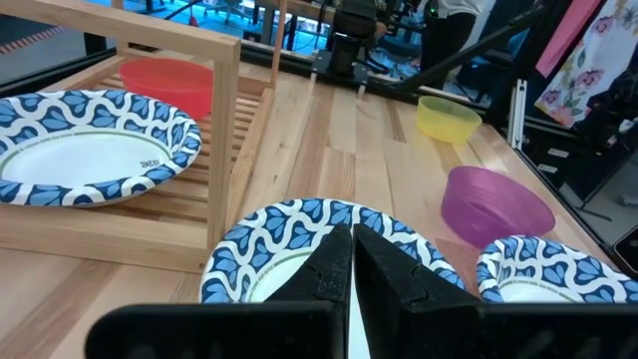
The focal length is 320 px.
What distance is the point at (275, 128) from the camera at (centimetres)? Roughly is fine. Reply in plain English. Answer: Estimated at 48 centimeters.
depth of the point at (436, 99)
Use centimetres. Roughly is fine. Reply in plain English. Answer: The camera is 69 centimeters from the point at (436, 99).
What distance is the point at (600, 54) from the camera at (centimetres)? Roughly is fine. Reply in plain English. Answer: Somewhere near 305 centimeters.
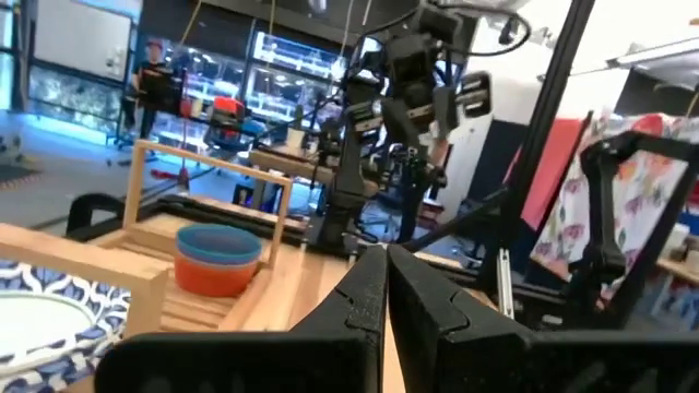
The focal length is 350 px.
What distance is the point at (213, 144) from the camera at (centimetres)? Roughly is fine. Reply in plain English. Answer: Estimated at 476 centimeters.
depth of the point at (587, 61)
Use centimetres. Roughly is fine. Reply in plain English. Answer: The camera is 417 centimeters from the point at (587, 61).
What distance is the point at (478, 152) from the camera at (centimetres)? Roughly is fine. Reply in plain English. Answer: Somewhere near 583 centimeters.
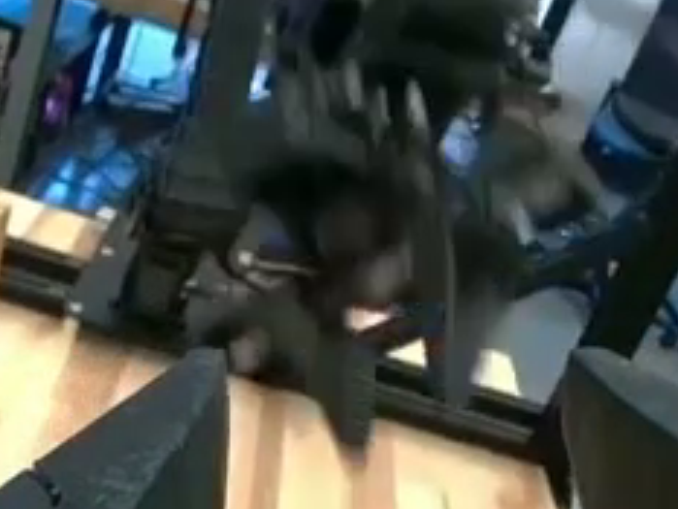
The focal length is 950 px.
What distance is the point at (158, 21) from the camera at (centimetres)? Roughly is fine. Reply in plain English. Answer: Estimated at 214 centimeters.
depth of the point at (161, 103)
Use centimetres. Roughly is fine. Reply in plain English. Answer: The camera is 346 centimeters from the point at (161, 103).
What distance is the point at (484, 7) from the camera at (centimetres)? Roughly is fine. Reply in plain English. Answer: Somewhere near 40 centimeters.
